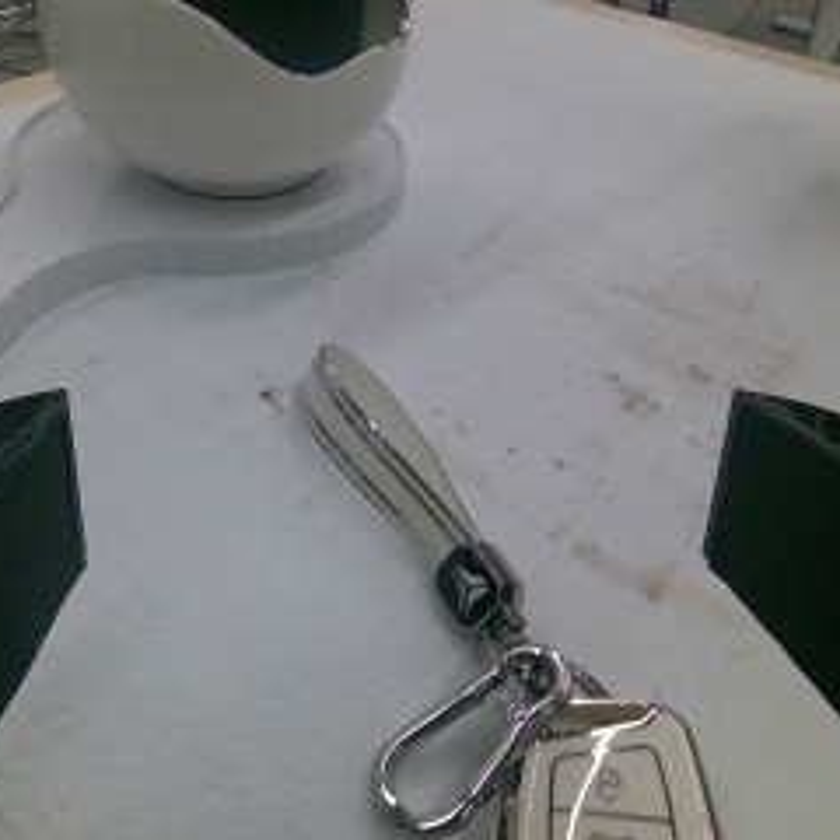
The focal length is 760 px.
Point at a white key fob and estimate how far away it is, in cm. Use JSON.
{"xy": [610, 785], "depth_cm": 14.0}
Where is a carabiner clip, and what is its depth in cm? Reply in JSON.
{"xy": [533, 666], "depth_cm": 15.7}
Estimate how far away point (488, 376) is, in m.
0.25
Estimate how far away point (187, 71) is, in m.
0.24
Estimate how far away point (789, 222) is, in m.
0.35
